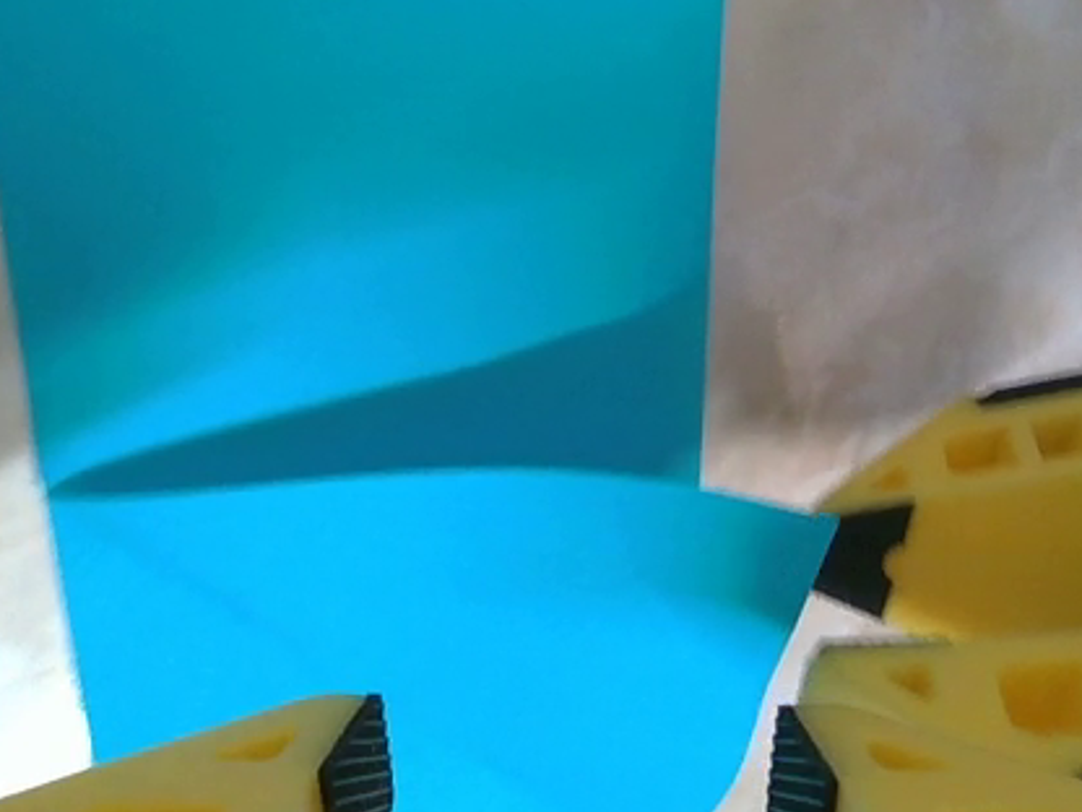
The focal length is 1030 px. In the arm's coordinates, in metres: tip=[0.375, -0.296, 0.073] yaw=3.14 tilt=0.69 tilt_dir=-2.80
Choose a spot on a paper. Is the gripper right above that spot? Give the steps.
Paper: pixel (360, 134)
Where the gripper would land: (323, 549)
Gap right in the image ≈ 0.007 m
Gap up in the image ≈ 0.054 m
Image right, in the arm's axes = (cos(yaw), sin(yaw)) = (cos(3.14), sin(3.14)) = (-1.000, 0.002)
Image up, in the arm's axes = (-sin(yaw), cos(yaw)) = (-0.002, -1.000)
Move = gap right * image right + gap up * image up = 0.007 * (-1.000, 0.002) + 0.054 * (-0.002, -1.000) = (-0.007, -0.054) m
Goal = tip + move = (0.375, -0.296) + (-0.007, -0.054) = (0.368, -0.350) m
Length of the move = sqrt((-0.007)^2 + (-0.054)^2) = 0.054 m
Lined up (within 0.02 m)? 0.054 >= 0.02, so no
